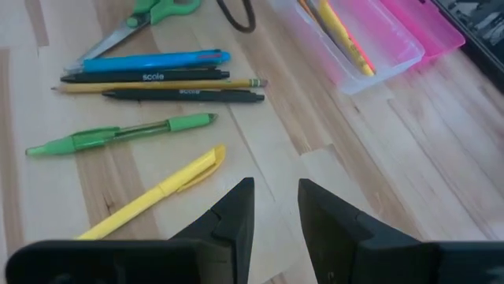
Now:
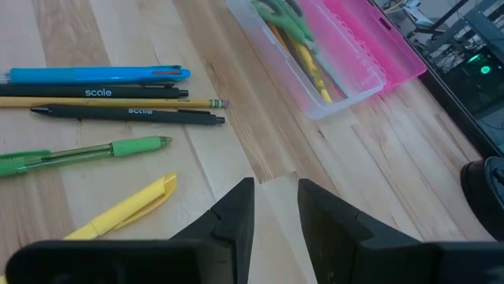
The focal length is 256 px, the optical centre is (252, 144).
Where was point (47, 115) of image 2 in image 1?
[114, 98]
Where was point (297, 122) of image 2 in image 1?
[332, 98]
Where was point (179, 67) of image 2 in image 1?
[219, 50]
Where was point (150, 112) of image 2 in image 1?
[197, 92]
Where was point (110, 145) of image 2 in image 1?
[167, 122]
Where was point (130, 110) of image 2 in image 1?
[180, 91]
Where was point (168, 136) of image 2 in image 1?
[215, 113]
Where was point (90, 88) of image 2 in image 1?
[147, 73]
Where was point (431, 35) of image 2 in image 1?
[476, 5]
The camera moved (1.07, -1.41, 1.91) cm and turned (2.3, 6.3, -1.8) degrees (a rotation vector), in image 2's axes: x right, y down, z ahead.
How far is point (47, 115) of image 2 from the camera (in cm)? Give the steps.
Same point in image 1: (114, 98)
Lens distortion: small
With the camera's turn undone = (114, 98) rotated by (-2.3, -6.3, 1.8) degrees = (78, 101)
Parallax in x = 78 - 47 = 31 px
Pixels from centre = 78 - 252 = -174 px
Depth = (focal length * move right - pixels from centre * move ahead) / parallax = (256 * 1.07 - (-174) * 1.91) / 31 = (273.92 - (-332.34)) / 31 = 606.26 / 31 = 19.6 cm
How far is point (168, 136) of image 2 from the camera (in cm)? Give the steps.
Same point in image 1: (215, 113)
Lens distortion: small
With the camera's turn undone = (215, 113) rotated by (-2.3, -6.3, 1.8) degrees = (187, 121)
Parallax in x = 187 - 168 = 19 px
Pixels from centre = 187 - 252 = -65 px
Depth = (focal length * move right - pixels from centre * move ahead) / parallax = (256 * 1.07 - (-65) * 1.91) / 19 = (273.92 - (-124.15)) / 19 = 398.07 / 19 = 21.0 cm
